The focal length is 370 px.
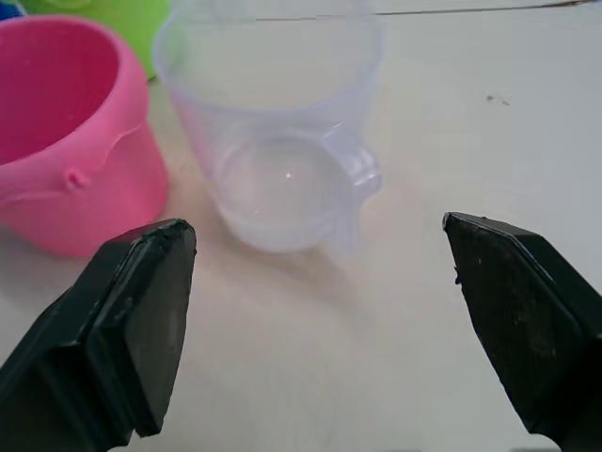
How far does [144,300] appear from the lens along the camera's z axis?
0.203ft

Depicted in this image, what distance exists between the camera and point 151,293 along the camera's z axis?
6.4 centimetres

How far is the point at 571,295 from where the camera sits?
0.06 meters

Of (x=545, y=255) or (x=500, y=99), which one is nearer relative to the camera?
(x=545, y=255)

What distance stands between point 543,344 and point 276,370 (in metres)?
0.14

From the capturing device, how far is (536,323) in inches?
2.48

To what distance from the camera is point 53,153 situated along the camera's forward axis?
14.4cm

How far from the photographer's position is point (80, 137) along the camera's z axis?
147 mm

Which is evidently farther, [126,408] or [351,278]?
[351,278]

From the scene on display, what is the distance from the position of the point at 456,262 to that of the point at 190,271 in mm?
68

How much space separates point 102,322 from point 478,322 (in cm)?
7.7

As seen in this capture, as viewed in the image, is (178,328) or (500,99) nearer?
(178,328)

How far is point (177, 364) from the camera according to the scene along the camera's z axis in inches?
3.00

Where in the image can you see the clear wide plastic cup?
(273,141)

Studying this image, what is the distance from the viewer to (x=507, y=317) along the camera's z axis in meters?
0.07

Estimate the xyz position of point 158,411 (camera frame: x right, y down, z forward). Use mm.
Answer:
(-26, 34, 67)

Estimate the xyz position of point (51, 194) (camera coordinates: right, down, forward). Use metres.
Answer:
(-0.104, -0.012, 0.153)
